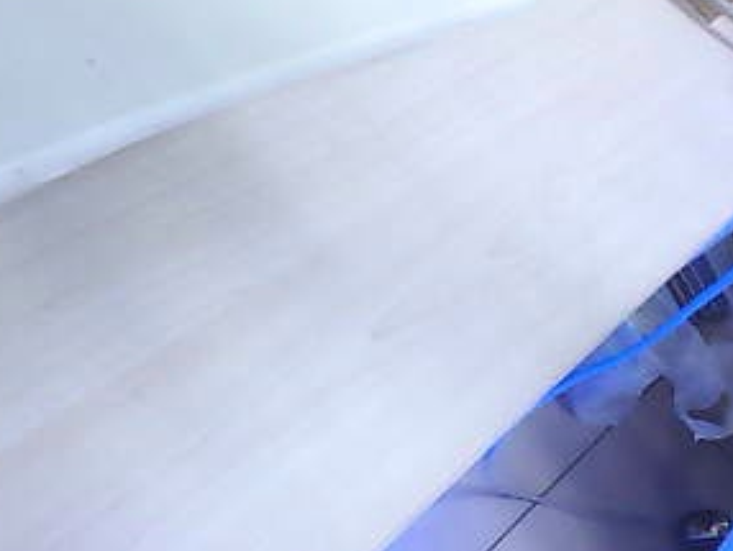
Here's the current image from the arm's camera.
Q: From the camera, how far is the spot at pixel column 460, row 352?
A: I'd estimate 455 millimetres.
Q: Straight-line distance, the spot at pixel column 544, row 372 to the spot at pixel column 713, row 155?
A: I get 187 millimetres.
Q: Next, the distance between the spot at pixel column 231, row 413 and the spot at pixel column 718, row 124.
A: ~332 millimetres
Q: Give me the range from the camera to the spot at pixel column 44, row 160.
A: It's 339 millimetres away.
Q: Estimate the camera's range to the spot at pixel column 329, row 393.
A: 418 millimetres or so.
